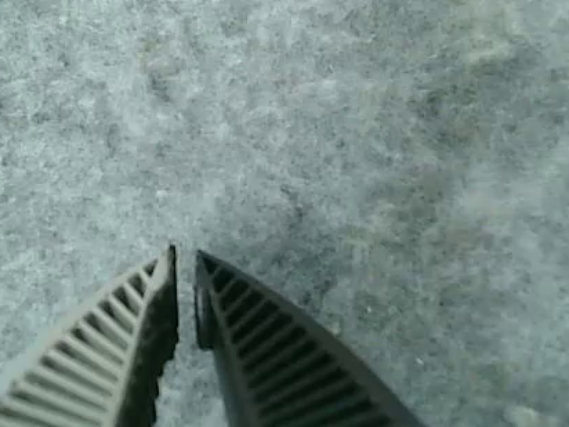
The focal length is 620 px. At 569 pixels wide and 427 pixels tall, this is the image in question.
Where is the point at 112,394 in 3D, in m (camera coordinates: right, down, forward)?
(-0.025, 0.026, 0.091)

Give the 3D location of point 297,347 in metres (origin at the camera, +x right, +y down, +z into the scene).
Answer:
(0.002, 0.021, 0.100)

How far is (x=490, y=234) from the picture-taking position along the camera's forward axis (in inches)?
6.78

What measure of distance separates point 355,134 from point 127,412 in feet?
0.358

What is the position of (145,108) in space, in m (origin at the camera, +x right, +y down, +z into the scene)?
(-0.040, -0.030, 0.175)

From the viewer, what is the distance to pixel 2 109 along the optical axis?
0.174m

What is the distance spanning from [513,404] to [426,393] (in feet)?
0.074

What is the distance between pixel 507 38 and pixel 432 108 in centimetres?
2.7

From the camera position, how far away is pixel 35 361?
9.5cm

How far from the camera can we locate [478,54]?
0.174 metres

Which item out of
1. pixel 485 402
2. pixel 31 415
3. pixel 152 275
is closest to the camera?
pixel 31 415

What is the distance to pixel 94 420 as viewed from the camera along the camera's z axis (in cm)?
8.7

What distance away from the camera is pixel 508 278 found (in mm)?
171

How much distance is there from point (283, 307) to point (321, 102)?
3.22 inches

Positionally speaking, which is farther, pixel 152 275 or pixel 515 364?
pixel 515 364

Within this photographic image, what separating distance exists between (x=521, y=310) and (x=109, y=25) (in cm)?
13.9

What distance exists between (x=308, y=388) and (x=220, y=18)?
4.57 inches

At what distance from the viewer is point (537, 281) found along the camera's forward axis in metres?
0.171

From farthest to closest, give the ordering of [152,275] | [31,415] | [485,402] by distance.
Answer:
1. [485,402]
2. [152,275]
3. [31,415]

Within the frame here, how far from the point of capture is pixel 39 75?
0.576ft

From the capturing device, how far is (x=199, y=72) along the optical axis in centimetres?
17.5

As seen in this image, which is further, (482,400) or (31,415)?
(482,400)

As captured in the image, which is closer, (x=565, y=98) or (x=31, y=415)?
(x=31, y=415)
